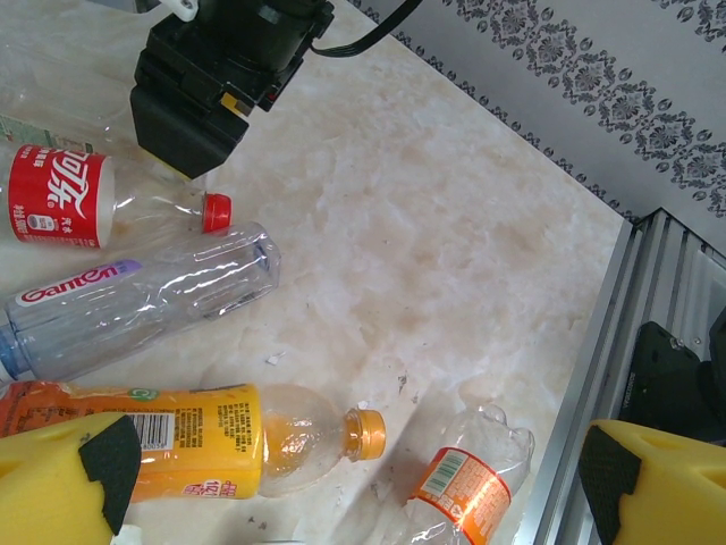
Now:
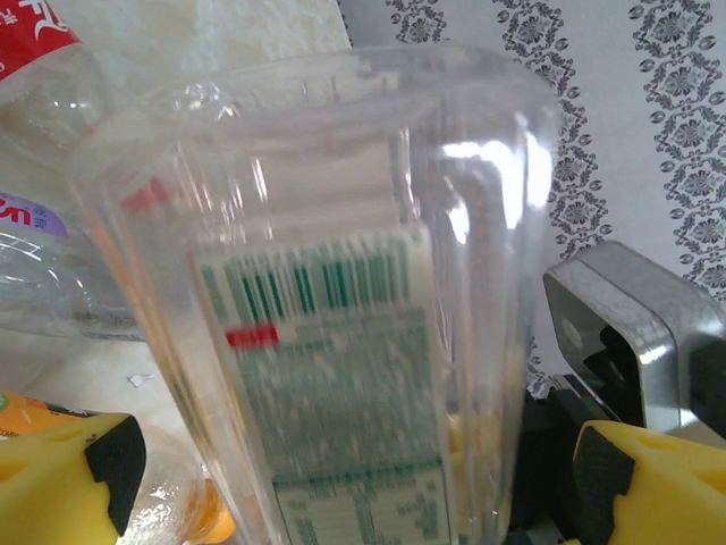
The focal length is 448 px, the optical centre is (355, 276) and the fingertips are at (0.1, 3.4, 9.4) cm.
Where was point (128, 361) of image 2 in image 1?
[260, 349]
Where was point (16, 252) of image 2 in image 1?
[121, 293]
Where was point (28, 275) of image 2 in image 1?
[148, 303]
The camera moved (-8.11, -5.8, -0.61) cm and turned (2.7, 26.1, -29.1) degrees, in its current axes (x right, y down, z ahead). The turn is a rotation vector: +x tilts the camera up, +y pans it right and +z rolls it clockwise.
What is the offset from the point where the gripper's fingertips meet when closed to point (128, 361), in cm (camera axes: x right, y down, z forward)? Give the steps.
In image 1: (260, 349)
Lens distortion: small
Without the rotation = (260, 349) rotated by (-2.7, -26.1, 29.1) degrees = (-27, 261)
Shift in x = -27 - 128 = -155 px
Pixels from centre = -27 - 355 = -382 px
Depth = (focal length * move right - pixels from centre * move ahead) / shift = (448 * (-8.11) - (-382) * (-0.61)) / (-155) = (-3633.28 - 233.02) / (-155) = -3866.3 / (-155) = 24.9 cm
Right of the camera = (x - centre x) * depth / focal length = (128 - 355) * 24.9 / 448 = -12.6 cm
Down from the camera = (y - centre y) * depth / focal length = (361 - 276) * 24.9 / 448 = 4.7 cm
Offset = (right, down, depth) - fingertips = (-12.6, 4.7, 24.9) - (0.1, 3.4, 9.4) = (-12.7, 1.3, 15.5) cm
Between the fingers? no
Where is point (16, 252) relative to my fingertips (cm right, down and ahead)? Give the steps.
In image 1: (121, 293)
Lens distortion: small
Without the rotation = (121, 293) rotated by (-2.7, -26.1, 29.1) degrees = (-209, 88)
Shift in x = -209 - 16 = -225 px
Pixels from centre = -209 - 355 = -564 px
Depth = (focal length * move right - pixels from centre * move ahead) / shift = (448 * (-8.11) - (-564) * (-0.61)) / (-225) = (-3633.28 - 344.04) / (-225) = -3977.32 / (-225) = 17.7 cm
Right of the camera ~ -13.6 cm
Down from the camera ~ -0.9 cm
Offset = (right, down, depth) - fingertips = (-13.6, -0.9, 17.7) - (0.1, 3.4, 9.4) = (-13.7, -4.3, 8.3) cm
Between the fingers? no
